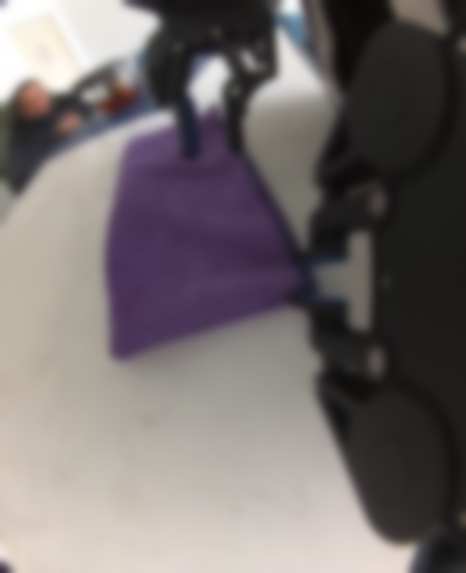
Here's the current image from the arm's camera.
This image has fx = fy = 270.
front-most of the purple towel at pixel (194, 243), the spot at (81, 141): the purple towel at pixel (194, 243)
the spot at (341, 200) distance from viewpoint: 7.3 cm
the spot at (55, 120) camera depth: 96.3 cm
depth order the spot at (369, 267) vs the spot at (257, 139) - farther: the spot at (257, 139)
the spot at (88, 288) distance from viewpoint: 23.7 cm
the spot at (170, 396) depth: 16.7 cm
